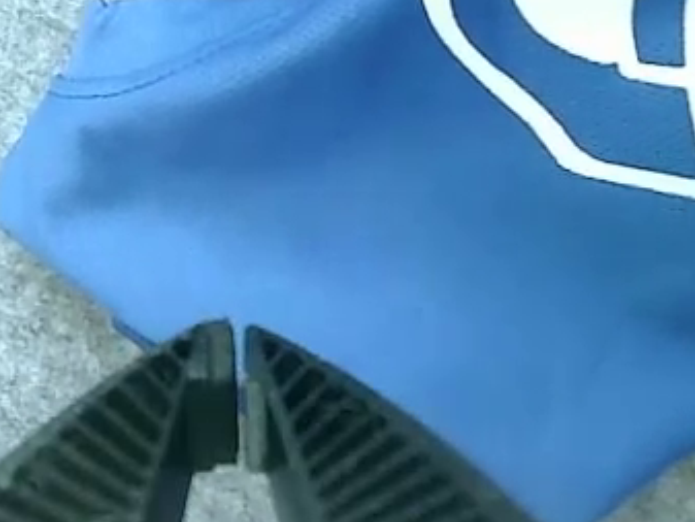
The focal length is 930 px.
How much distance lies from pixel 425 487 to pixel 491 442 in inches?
3.99

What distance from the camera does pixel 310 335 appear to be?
0.651 feet

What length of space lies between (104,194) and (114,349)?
0.059m

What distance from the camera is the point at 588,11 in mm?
162

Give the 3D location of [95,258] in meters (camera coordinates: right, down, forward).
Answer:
(-0.055, 0.000, 0.202)

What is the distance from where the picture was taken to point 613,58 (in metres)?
0.167

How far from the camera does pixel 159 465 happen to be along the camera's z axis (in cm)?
10.2

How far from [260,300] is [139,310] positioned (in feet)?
0.091

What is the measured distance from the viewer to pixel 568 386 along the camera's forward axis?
0.627ft

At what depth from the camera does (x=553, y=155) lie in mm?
178

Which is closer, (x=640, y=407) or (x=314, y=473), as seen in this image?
(x=314, y=473)

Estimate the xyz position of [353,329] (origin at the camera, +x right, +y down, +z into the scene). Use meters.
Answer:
(0.001, 0.014, 0.197)

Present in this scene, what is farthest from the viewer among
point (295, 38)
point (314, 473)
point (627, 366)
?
point (627, 366)

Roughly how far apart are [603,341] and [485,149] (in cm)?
4.4

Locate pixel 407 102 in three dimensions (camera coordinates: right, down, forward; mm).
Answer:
(11, -30, 175)

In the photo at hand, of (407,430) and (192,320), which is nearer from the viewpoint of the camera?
(407,430)

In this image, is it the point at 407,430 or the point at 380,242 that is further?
the point at 380,242

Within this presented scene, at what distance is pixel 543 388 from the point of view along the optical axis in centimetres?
19.2

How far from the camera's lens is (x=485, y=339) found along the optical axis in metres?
0.192

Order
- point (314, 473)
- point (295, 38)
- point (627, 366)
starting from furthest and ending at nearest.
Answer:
point (627, 366)
point (295, 38)
point (314, 473)

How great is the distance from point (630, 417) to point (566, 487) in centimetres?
2.0

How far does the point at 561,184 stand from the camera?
0.179 meters

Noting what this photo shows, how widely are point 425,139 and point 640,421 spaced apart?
70 millimetres
